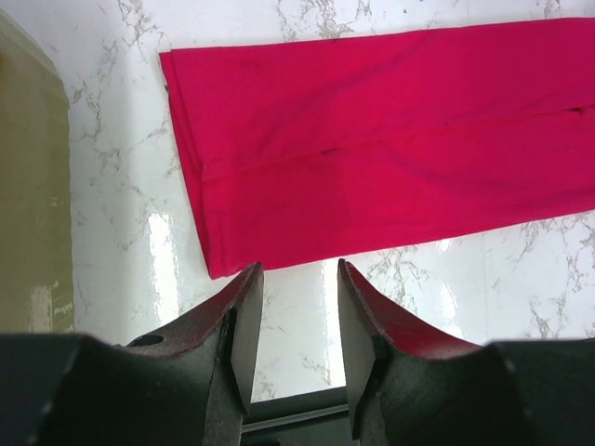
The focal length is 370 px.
Give the distance from the end effector fingertips to the red cloth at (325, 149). (Unit: cm)
Answer: 19.9 centimeters
